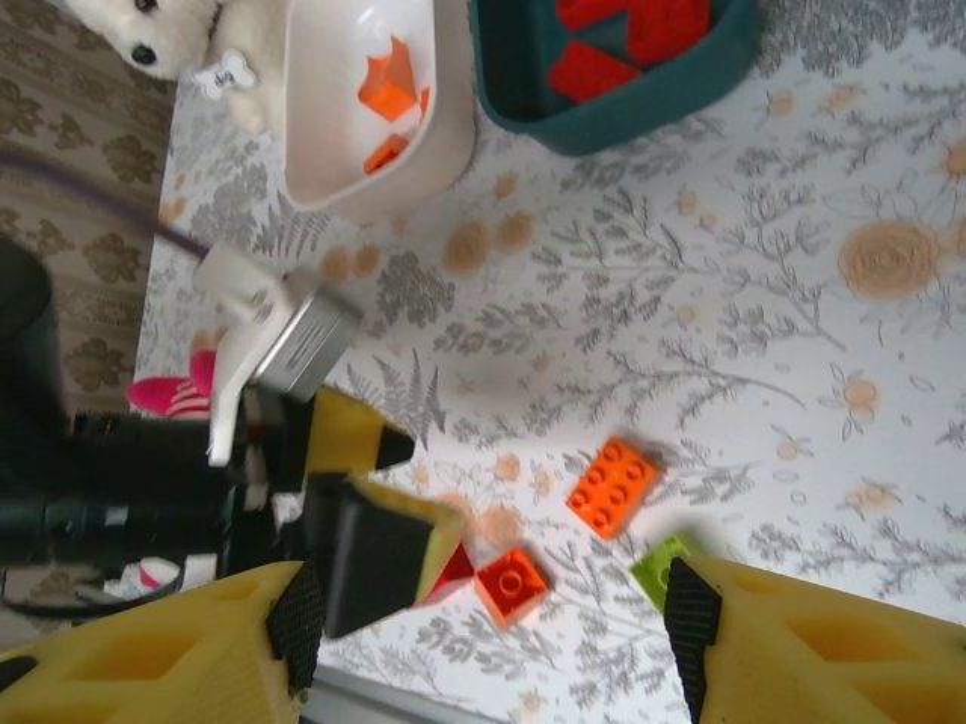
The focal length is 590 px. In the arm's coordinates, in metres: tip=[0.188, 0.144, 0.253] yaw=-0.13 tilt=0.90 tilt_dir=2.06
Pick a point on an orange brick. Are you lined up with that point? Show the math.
Orange brick: pixel (613, 484)
Spot straight below the gripper: (785, 530)
Error right in the image ≈ -0.078 m
Error up in the image ≈ 0.025 m
Image right, in the arm's axes = (cos(yaw), sin(yaw)) = (cos(-0.13), sin(-0.13)) = (0.992, -0.130)
Image up, in the arm's axes = (-sin(yaw), cos(yaw)) = (0.130, 0.992)
Move = error right × image right + error up × image up = -0.078 × (0.992, -0.130) + 0.025 × (0.130, 0.992) = (-0.074, 0.035) m
New position = tip + move = (0.188, 0.144) + (-0.074, 0.035) = (0.114, 0.179) m
Length of the move = √((-0.074)² + 0.035²) = 0.082 m
Lined up (within 0.02 m)? 0.082 ≥ 0.02, so no
